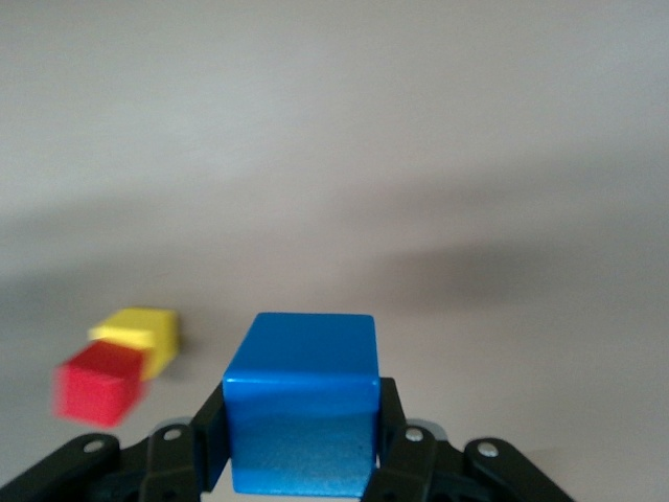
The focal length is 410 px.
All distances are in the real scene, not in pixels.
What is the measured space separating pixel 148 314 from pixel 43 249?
0.407 feet

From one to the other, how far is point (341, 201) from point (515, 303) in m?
0.185

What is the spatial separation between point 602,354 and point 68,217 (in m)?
0.522

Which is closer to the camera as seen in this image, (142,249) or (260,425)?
(260,425)

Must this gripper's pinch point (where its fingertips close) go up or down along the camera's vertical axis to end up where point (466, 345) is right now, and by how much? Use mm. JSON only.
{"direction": "down", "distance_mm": 29}

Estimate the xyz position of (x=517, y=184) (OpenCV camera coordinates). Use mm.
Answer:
(154, -58, 343)

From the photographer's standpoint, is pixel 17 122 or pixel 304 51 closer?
pixel 304 51

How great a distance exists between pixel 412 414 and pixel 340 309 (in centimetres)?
13.4

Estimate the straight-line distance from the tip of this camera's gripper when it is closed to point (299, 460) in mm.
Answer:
38

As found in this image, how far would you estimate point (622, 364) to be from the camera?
376mm

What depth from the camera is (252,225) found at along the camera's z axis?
14.60 inches

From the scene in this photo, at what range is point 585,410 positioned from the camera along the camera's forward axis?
39.1 centimetres

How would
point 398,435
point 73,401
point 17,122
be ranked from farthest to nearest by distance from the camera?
1. point 17,122
2. point 73,401
3. point 398,435

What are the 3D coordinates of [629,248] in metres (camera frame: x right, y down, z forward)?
(0.255, -0.004, 0.349)

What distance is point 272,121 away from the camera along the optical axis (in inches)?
13.64

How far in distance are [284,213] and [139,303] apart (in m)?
0.176

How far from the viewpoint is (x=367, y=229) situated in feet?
1.192

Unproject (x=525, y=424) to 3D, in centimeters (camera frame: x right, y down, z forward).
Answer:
(18.7, 17.1, 40.0)

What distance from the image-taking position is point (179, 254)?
1.260 feet

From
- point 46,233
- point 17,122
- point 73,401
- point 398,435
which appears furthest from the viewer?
point 46,233

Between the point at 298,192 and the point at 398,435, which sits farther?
the point at 298,192

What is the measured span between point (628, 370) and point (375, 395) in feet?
1.220

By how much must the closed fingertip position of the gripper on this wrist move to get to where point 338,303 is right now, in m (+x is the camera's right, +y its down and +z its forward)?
(0.012, -0.011, 0.220)

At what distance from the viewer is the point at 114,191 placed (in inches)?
14.71

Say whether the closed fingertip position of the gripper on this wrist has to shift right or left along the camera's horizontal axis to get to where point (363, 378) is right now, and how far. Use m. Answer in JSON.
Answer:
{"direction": "right", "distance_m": 0.019}

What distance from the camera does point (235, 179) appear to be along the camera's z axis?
0.361 metres

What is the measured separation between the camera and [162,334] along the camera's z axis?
0.384 metres
